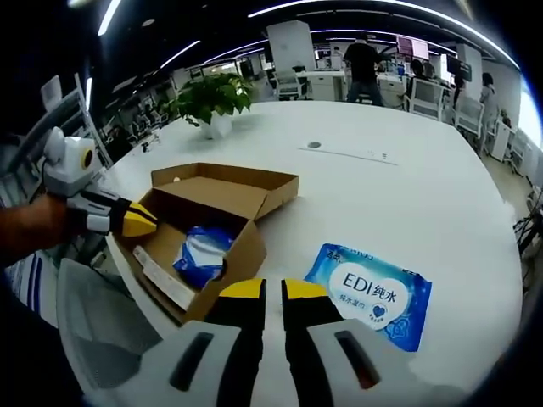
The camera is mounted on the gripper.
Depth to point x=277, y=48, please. 395.9 centimeters
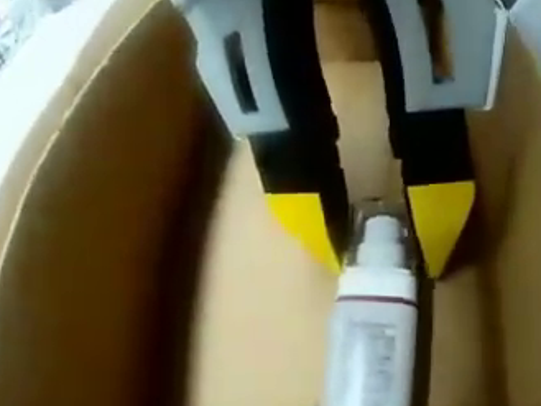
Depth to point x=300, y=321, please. 13.6 centimeters
